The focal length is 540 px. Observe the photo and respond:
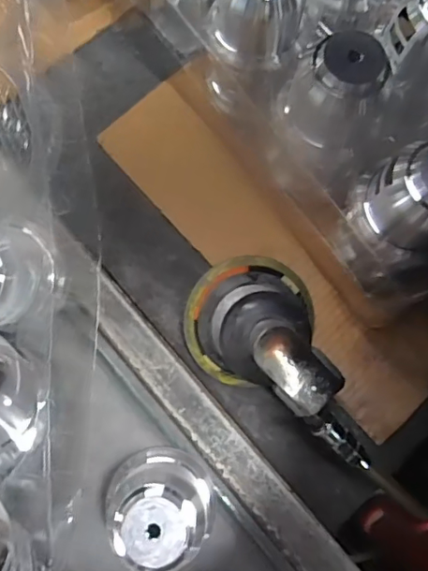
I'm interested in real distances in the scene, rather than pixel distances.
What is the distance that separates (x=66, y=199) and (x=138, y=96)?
152 mm

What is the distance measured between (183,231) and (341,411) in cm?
22.7

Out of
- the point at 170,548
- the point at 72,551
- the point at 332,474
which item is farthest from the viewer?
the point at 332,474

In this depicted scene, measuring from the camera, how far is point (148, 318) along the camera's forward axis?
51.1cm

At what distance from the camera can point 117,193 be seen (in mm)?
541

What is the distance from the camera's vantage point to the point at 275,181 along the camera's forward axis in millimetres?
554

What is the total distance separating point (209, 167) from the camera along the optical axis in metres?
0.553

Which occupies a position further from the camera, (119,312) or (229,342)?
(119,312)

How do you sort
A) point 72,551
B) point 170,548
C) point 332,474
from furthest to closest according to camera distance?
point 332,474
point 72,551
point 170,548

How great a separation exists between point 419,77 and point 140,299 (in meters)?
0.318

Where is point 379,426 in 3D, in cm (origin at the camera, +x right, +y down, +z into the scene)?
(15.1, 12.8, 50.3)

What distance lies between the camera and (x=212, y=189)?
54.7 centimetres

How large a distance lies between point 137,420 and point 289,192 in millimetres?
270

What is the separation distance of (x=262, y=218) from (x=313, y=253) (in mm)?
61

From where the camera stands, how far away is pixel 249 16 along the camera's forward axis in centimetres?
42.5

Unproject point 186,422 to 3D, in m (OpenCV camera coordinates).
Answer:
(-0.024, 0.121, 0.482)

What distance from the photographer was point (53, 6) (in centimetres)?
57.1

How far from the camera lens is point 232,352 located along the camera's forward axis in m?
0.418

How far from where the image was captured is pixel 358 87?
388 millimetres

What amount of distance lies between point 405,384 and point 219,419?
177 mm

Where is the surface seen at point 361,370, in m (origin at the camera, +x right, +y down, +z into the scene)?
(0.138, 0.079, 0.513)

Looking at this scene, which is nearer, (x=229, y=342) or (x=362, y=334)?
(x=229, y=342)
